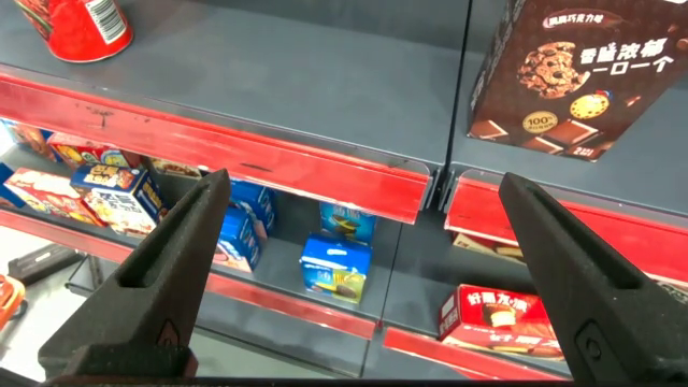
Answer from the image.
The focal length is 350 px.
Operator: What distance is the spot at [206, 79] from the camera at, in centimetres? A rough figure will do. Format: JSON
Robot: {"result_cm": 28}
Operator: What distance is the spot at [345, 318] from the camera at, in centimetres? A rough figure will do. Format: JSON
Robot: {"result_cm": 57}
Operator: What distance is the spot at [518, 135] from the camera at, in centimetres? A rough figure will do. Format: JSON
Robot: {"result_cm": 23}
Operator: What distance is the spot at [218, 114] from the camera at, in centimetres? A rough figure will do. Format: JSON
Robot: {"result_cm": 25}
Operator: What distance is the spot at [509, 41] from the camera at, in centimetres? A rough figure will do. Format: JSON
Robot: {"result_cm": 18}
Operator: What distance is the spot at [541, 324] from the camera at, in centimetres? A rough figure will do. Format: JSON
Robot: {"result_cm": 45}
